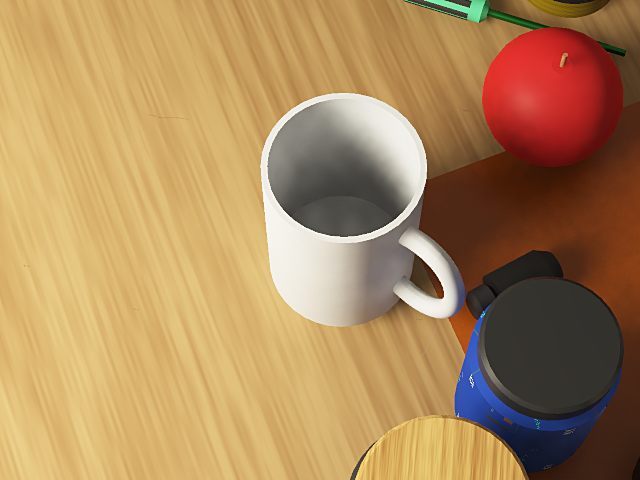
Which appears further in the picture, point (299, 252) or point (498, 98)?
point (498, 98)

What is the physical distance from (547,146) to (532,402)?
0.166m

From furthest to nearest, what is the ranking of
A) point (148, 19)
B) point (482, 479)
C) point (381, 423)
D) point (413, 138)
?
point (148, 19)
point (381, 423)
point (413, 138)
point (482, 479)

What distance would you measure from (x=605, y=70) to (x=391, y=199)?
0.418ft

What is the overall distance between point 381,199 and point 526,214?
80mm

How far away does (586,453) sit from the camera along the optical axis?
0.709 meters

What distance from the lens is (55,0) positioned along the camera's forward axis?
2.665 feet

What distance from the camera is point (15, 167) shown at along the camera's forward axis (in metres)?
0.771

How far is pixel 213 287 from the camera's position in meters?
0.744

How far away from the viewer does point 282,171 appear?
694 millimetres

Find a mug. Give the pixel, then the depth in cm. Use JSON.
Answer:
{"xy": [348, 193], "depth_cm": 75.6}

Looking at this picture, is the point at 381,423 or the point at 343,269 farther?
the point at 381,423

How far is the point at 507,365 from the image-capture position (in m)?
0.617

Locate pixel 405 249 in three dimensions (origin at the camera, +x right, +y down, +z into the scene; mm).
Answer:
(41, 5, 676)

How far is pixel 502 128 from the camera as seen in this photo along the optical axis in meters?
0.733

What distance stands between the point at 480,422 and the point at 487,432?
6.0cm

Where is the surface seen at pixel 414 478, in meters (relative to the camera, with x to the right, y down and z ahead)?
(0.040, 0.100, 0.594)

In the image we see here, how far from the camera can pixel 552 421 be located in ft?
2.047
